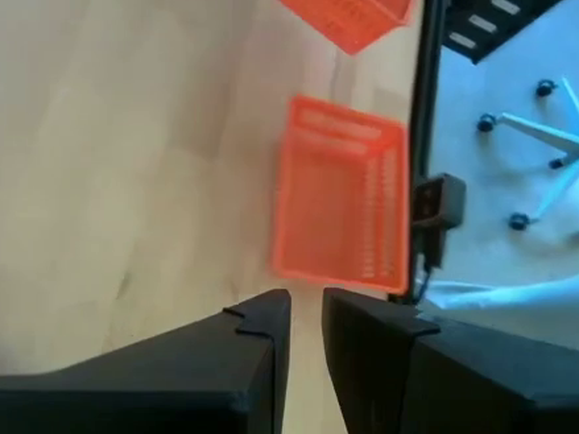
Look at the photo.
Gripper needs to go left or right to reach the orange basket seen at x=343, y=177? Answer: Right.
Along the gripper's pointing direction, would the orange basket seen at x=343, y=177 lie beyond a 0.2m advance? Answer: Yes.
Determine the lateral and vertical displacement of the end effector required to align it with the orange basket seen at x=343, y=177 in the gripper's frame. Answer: Right by 0.068m / down by 0.030m.
